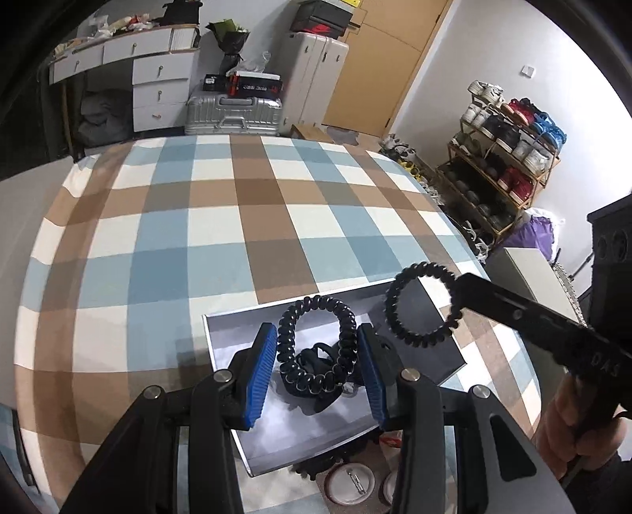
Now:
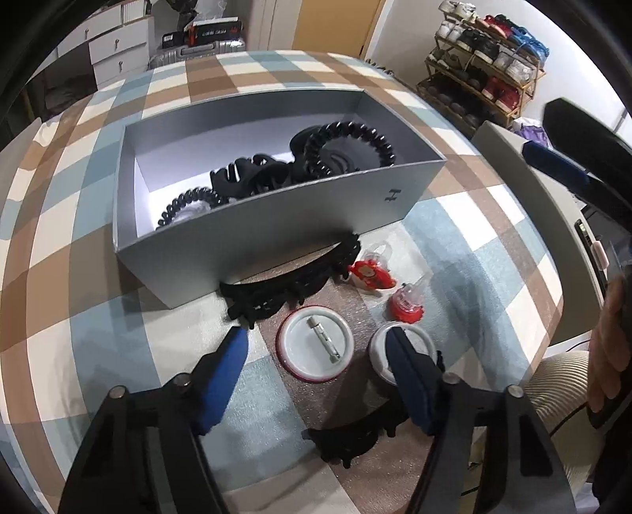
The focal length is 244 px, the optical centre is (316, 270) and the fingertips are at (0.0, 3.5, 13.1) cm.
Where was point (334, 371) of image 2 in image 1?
[360, 499]
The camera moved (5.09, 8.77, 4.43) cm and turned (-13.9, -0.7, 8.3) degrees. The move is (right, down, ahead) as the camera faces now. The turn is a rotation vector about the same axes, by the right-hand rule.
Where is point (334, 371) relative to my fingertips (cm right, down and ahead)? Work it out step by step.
In image 1: (360, 499)
Lens distortion: too large to triangulate
Estimated depth ~ 12.1 cm
Right of the camera ~ 0.9 cm
Down from the camera ~ 5.3 cm
Offset = (right, down, depth) - fingertips = (0.9, 5.3, 12.1) - (0.0, 3.5, 13.1) = (0.9, 1.8, -1.0) cm
Would closing now pinch that exact spot? maybe
